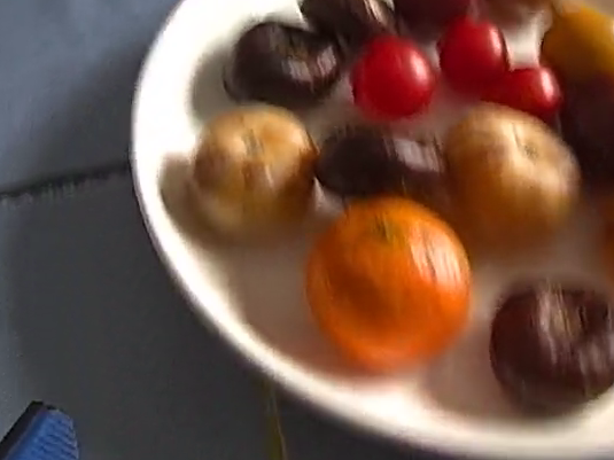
Grasp planning: width of the larger orange-yellow fruit at (389, 272)?
[A] 4.5 cm
[B] 9.0 cm
A
How far off is the larger orange-yellow fruit at (389, 272) from whoever took this picture?
[A] 2.3 cm
[B] 4.5 cm
[C] 9.0 cm
[D] 18.1 cm
D
